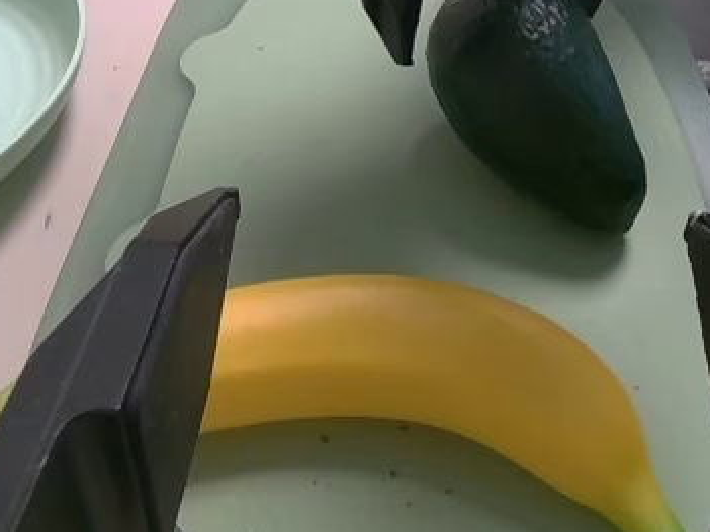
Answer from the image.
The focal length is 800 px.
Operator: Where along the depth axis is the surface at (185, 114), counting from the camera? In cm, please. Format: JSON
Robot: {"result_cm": 30.4}
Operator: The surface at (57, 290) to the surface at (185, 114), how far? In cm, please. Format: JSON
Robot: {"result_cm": 8.8}
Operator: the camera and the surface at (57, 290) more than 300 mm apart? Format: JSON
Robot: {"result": false}
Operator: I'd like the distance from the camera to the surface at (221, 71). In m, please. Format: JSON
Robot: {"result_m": 0.321}
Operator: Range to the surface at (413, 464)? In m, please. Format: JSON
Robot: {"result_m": 0.212}
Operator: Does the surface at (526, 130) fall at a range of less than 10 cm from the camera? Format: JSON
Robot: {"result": false}
